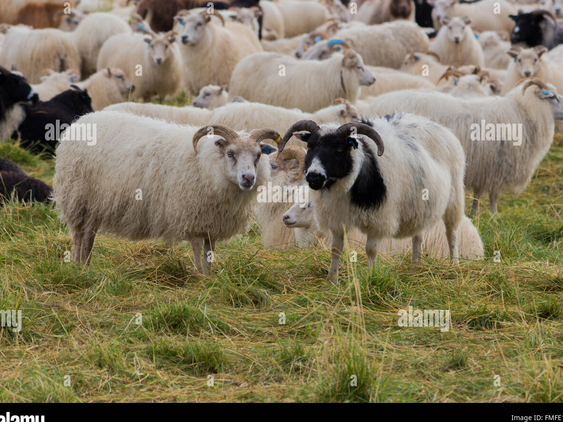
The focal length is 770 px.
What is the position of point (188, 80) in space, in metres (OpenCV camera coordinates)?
(-1.55, -2.18, 12.87)

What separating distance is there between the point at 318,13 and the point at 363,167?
706 inches

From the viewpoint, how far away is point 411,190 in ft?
17.2

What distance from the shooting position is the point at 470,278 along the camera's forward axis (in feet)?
18.1

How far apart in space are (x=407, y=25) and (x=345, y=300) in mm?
11195

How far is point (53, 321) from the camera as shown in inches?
189

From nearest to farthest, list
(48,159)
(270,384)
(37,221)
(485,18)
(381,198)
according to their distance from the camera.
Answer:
(270,384) < (381,198) < (37,221) < (48,159) < (485,18)

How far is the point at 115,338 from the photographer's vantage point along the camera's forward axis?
176 inches

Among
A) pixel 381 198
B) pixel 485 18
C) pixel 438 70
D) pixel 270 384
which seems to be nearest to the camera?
pixel 270 384

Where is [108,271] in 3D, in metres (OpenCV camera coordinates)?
(-1.25, 0.44, 5.55)

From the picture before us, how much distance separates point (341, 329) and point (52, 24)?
1695 centimetres

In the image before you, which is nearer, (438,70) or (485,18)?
(438,70)

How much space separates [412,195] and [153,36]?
9.02 metres

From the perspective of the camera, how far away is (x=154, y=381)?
403cm

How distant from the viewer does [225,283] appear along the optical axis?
5.22 meters

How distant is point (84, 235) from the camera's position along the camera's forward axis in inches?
236

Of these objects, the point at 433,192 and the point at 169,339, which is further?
the point at 433,192

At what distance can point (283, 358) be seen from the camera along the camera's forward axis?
425 cm

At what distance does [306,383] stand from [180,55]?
10.3 meters

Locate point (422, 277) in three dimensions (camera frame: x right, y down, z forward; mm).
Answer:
(1008, 475, 5479)

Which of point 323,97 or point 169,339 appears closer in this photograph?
point 169,339

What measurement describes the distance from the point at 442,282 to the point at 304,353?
4.93 feet

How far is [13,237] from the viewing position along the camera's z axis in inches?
255
